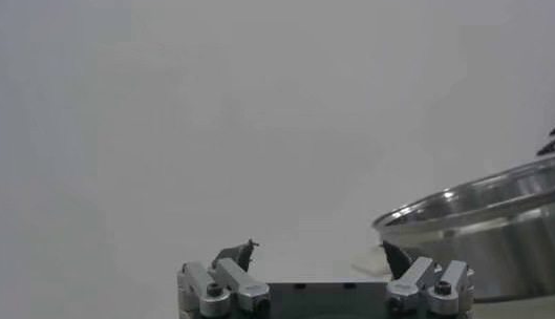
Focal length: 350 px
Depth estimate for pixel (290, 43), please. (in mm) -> around 679 millimetres
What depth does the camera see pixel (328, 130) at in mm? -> around 674 millimetres
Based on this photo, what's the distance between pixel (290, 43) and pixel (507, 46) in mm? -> around 528 millimetres
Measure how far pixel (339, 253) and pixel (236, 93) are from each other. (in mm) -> around 361 millimetres
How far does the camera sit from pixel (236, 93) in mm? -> around 652 millimetres
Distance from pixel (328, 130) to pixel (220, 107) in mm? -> around 210 millimetres
